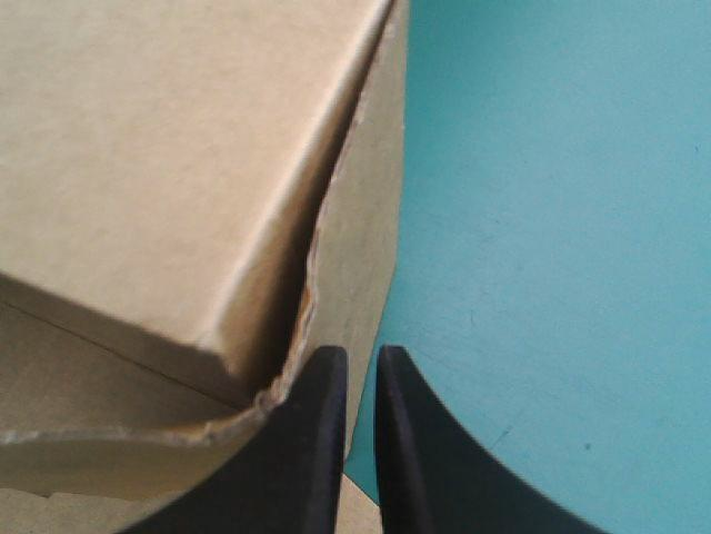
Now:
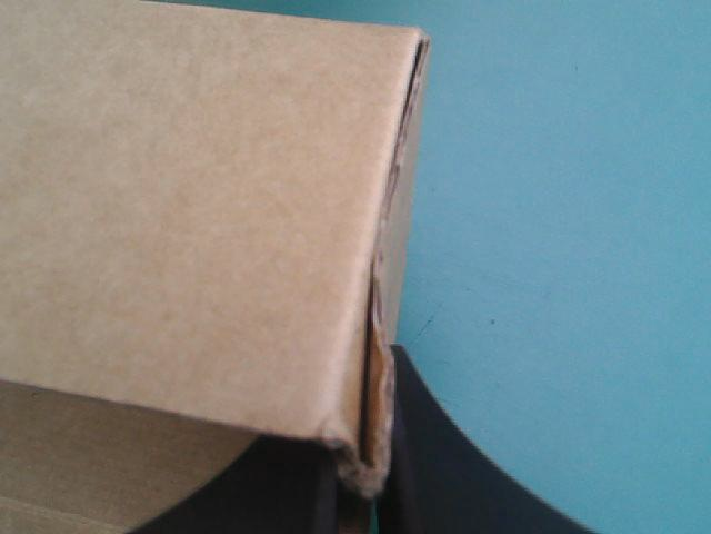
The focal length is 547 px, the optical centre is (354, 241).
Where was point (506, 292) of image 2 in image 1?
[606, 409]
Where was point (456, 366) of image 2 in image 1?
hidden
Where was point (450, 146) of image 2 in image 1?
[545, 225]
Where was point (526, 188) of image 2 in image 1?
[636, 285]
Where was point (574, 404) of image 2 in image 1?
out of view
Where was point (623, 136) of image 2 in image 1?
out of view
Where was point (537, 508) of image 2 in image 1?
on the gripper
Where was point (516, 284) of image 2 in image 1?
[619, 401]
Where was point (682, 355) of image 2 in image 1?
out of view
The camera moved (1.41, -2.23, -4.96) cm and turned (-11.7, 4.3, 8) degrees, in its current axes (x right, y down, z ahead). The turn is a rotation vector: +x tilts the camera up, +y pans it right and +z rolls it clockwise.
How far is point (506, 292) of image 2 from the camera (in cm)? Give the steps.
In image 1: (606, 409)
Lens distortion: small
Without the rotation = (606, 409) rotated by (11.7, -4.3, -8) degrees = (562, 258)
Parallax in x = 562 − 506 = 56 px
Pixels from centre = 562 − 354 = 208 px
Depth = (focal length × move right − pixels from centre × move ahead) / parallax = (547 × 1.41 − 208 × (-4.96)) / 56 = (771.27 − (-1031.68)) / 56 = 1802.95 / 56 = 32.2 cm
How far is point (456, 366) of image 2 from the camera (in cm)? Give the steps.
In image 1: hidden, so can't triangulate
Estimated depth ≈ 32.3 cm
